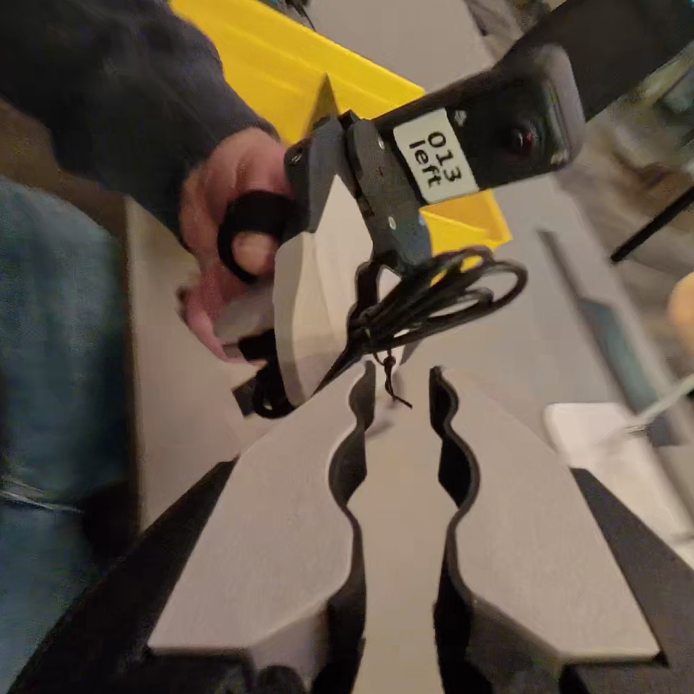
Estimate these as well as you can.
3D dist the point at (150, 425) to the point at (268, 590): 29 cm
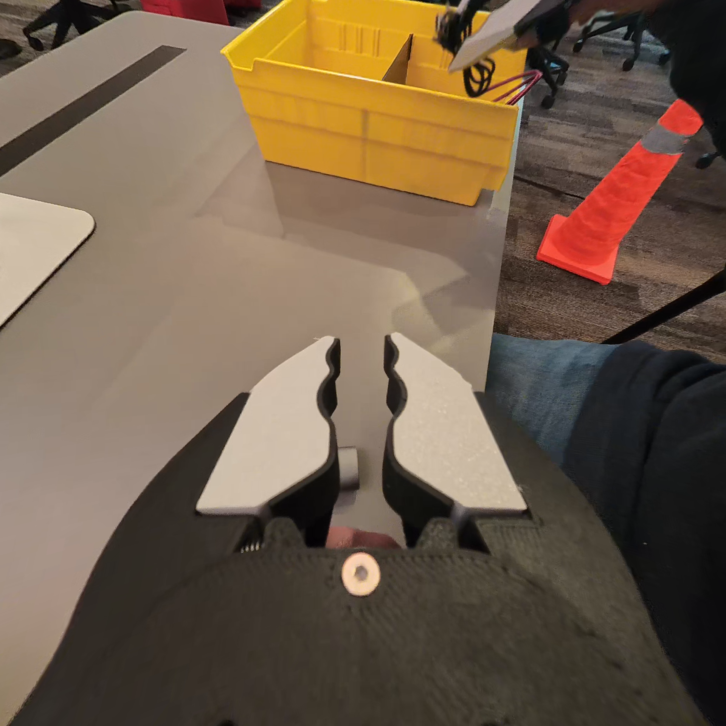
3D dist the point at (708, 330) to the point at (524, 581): 171 cm
